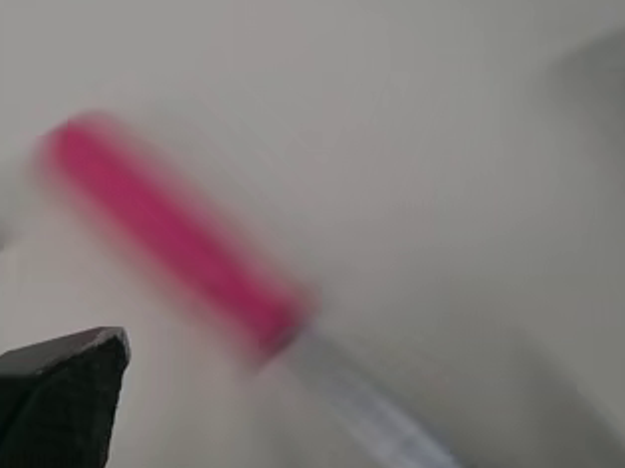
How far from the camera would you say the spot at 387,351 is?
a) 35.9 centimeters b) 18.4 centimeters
b
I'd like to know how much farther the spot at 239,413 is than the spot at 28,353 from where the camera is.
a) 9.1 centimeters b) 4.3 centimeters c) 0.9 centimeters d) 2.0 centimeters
a
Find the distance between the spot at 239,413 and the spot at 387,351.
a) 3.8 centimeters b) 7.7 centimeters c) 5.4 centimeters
a
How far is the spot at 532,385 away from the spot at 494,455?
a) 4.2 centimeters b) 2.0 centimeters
b
